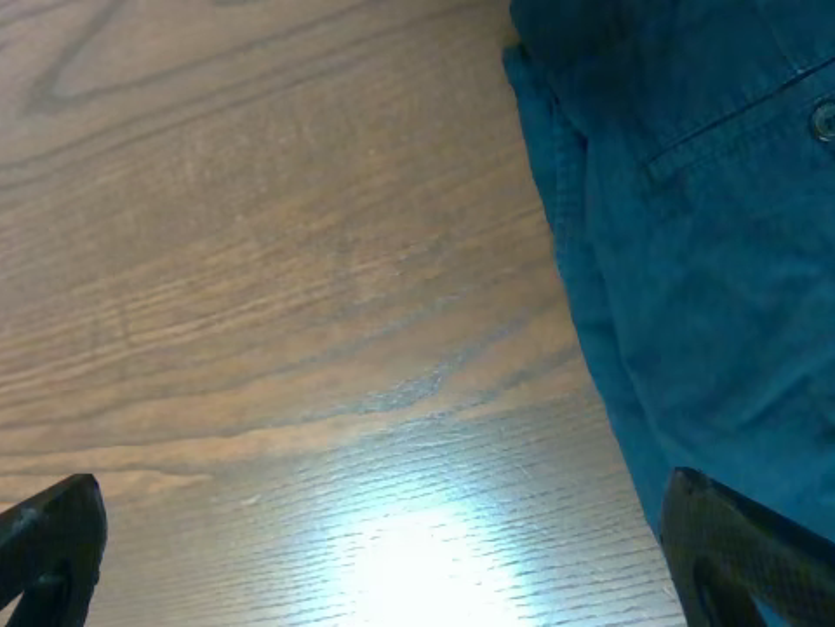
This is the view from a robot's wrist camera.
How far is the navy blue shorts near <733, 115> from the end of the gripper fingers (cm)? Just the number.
23.1

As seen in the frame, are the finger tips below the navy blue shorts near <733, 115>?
yes

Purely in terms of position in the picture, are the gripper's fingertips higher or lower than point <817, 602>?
higher

